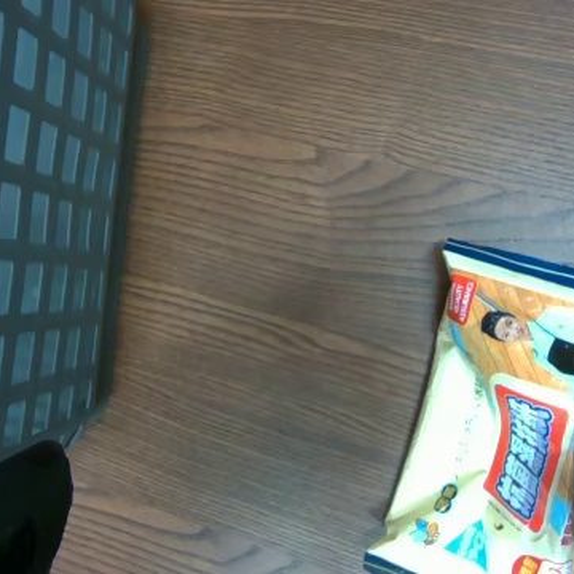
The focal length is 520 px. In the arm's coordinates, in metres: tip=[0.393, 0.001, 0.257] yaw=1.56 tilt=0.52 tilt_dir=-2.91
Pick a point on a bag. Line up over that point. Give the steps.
Bag: pixel (555, 340)
Spot straight below the gripper: (381, 354)
Offset right in the image ≈ 0.098 m
Offset up in the image ≈ 0.014 m
Image right, in the arm's axes = (cos(yaw), sin(yaw)) = (cos(1.56), sin(1.56)) = (0.011, 1.000)
Image up, in the arm's axes = (-sin(yaw), cos(yaw)) = (-1.000, 0.011)
Move = offset right × image right + offset up × image up = 0.098 × (0.011, 1.000) + 0.014 × (-1.000, 0.011) = (-0.013, 0.098) m
Goal = tip + move = (0.393, 0.001) + (-0.013, 0.098) = (0.380, 0.099) m
Length of the move = √((-0.013)² + 0.098²) = 0.099 m
Lined up to begin with (within 0.02 m)? 0.099 ≥ 0.02, so no
